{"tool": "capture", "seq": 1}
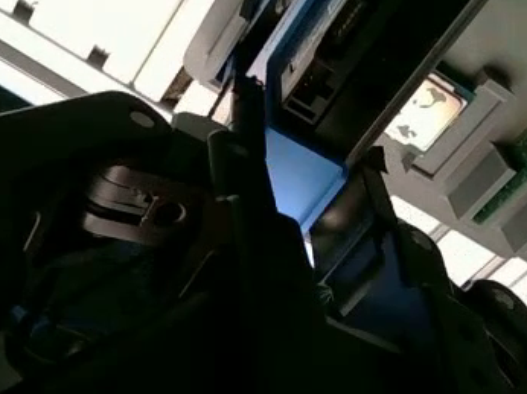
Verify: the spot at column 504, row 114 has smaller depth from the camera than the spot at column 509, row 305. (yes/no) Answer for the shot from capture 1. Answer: no
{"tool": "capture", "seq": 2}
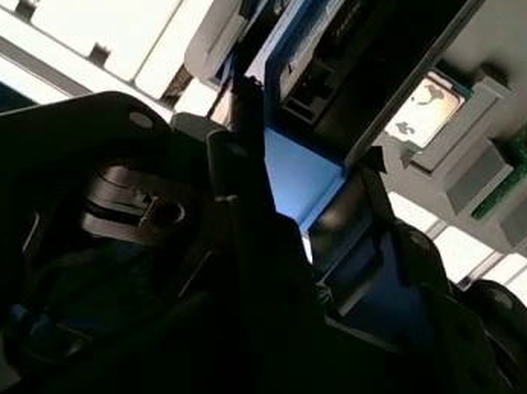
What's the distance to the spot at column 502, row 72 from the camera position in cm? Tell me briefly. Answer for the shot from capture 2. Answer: 27.8 centimeters.
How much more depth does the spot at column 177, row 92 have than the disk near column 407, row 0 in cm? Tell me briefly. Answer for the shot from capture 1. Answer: Around 18.2 centimeters, I think.
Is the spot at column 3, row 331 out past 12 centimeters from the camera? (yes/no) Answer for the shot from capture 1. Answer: no
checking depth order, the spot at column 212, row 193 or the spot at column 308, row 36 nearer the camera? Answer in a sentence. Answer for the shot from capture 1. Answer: The spot at column 212, row 193 is nearer the lens.
